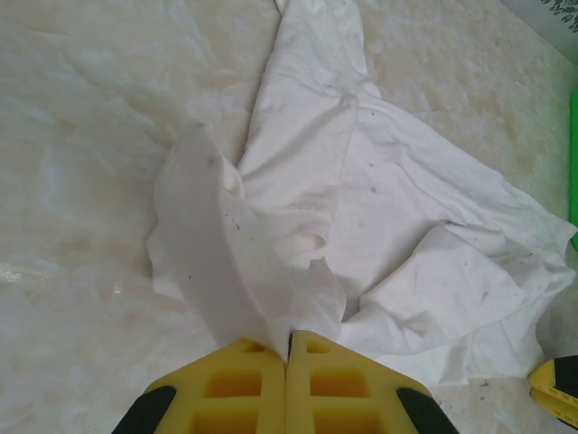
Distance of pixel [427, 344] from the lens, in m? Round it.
Pixel [427, 344] sits about 0.36 meters away.
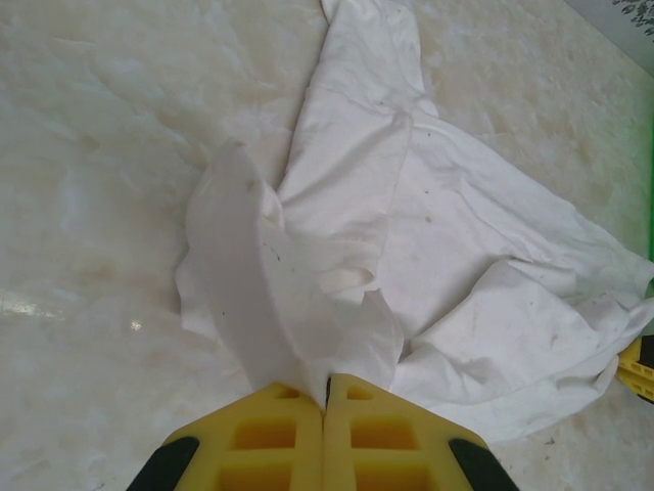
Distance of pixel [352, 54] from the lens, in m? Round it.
Pixel [352, 54] sits about 0.35 meters away.
